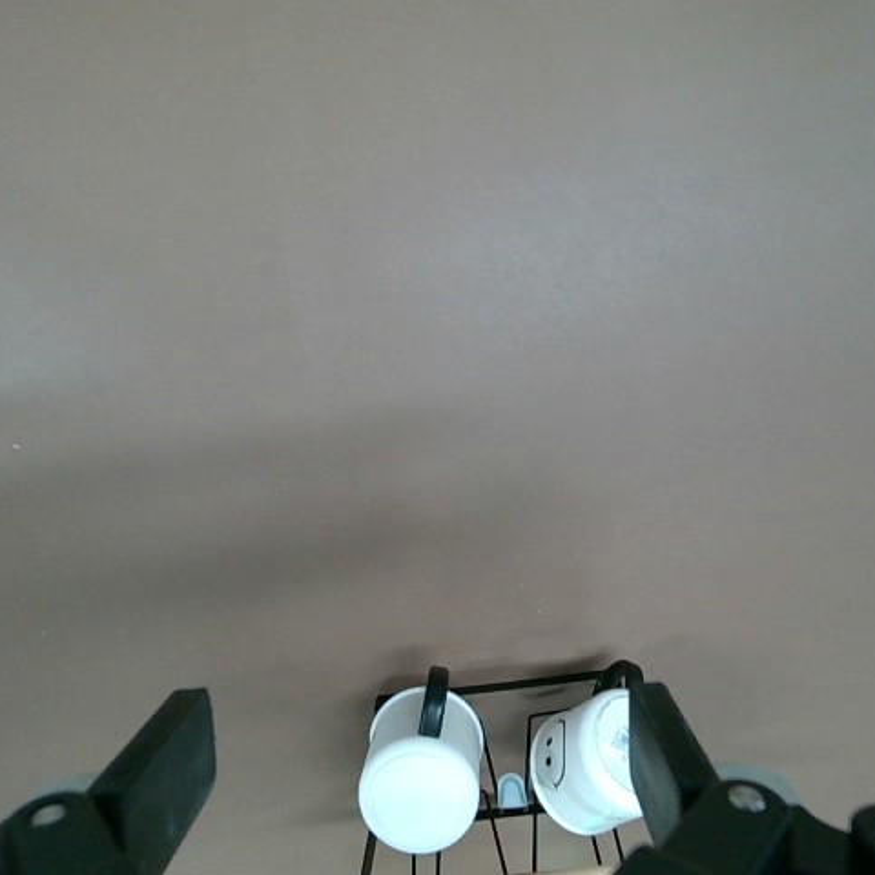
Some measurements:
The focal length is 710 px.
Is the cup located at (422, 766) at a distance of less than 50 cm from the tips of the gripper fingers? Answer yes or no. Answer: yes
